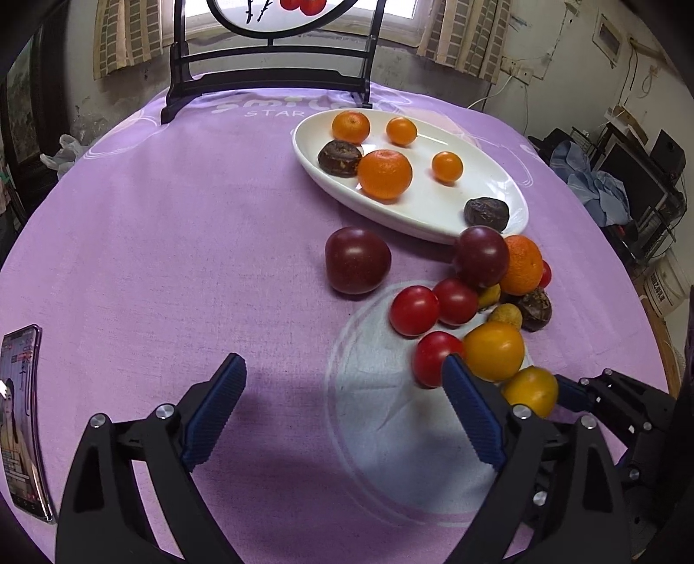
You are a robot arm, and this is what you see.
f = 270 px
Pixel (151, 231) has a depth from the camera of 17 centimetres.
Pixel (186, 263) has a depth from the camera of 16 centimetres.
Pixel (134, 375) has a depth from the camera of 11 centimetres.
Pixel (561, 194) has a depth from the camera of 34 centimetres.
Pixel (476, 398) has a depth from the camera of 8 centimetres.
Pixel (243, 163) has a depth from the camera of 24 centimetres.
